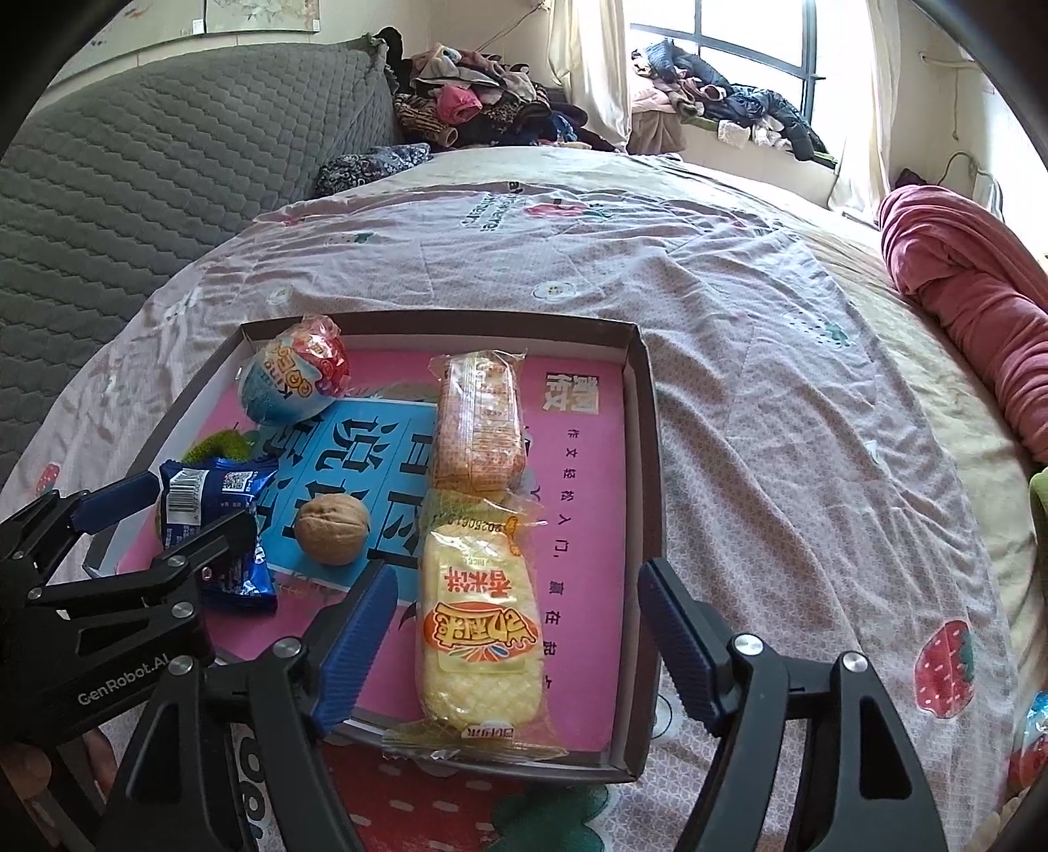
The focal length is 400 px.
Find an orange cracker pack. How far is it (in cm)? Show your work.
Pixel: (477, 426)
Opposite edges: (437, 418), (523, 425)
Span in pixels = √((523 - 437)² + (425 - 418)²) = 86 px
True span ≈ 3.9 cm
Depth = focal length · true span / span in pixels = 400 · 3.9 / 86 = 18.1 cm
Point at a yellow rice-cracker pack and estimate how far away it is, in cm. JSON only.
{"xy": [481, 643], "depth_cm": 11.4}
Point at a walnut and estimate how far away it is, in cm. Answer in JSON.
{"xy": [330, 527], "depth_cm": 14.7}
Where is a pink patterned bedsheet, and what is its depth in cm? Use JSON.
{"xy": [786, 366], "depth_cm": 23.9}
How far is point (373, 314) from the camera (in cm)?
24.9
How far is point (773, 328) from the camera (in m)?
0.274
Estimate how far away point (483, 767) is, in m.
0.091
